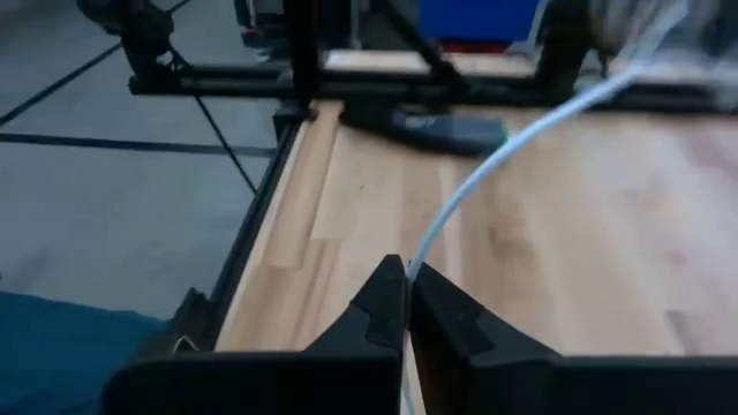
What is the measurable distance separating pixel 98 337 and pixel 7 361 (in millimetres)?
89

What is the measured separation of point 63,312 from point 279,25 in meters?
2.259

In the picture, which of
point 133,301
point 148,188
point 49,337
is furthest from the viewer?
point 148,188

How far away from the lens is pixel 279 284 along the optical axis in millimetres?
328

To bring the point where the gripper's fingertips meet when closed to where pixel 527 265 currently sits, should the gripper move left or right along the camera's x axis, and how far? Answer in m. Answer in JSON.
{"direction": "right", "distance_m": 0.133}

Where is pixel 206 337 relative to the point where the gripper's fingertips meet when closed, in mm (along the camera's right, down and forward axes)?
(-138, 81, 180)

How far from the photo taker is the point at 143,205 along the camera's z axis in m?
1.475

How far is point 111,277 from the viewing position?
4.043 ft

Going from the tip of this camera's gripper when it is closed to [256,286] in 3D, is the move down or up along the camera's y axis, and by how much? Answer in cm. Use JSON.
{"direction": "down", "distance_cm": 4.9}

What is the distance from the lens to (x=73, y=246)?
133.1 cm

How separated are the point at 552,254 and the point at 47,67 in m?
3.194

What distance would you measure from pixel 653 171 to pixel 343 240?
0.378 meters

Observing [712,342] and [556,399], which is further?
[712,342]

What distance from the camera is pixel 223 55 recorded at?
242.0 centimetres

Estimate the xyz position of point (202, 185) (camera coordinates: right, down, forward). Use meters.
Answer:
(-0.709, -0.103, 1.565)

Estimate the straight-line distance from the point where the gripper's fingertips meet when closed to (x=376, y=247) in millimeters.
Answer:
249

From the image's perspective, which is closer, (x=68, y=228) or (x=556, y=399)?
(x=556, y=399)

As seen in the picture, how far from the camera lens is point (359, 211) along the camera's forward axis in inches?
15.44

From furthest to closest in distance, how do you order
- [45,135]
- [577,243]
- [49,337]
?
[45,135]
[49,337]
[577,243]

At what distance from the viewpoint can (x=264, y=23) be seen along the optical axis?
2.308m

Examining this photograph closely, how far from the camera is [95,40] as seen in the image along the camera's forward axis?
2.696 metres

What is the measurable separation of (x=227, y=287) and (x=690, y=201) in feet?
1.590

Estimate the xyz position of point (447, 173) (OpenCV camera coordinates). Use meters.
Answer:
(0.090, -0.042, 0.437)

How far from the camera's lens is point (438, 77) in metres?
0.531

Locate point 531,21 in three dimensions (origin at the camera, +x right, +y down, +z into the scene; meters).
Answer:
(0.745, -0.877, 1.724)

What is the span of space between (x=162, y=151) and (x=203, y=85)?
1378 millimetres

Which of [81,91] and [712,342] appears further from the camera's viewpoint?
[81,91]
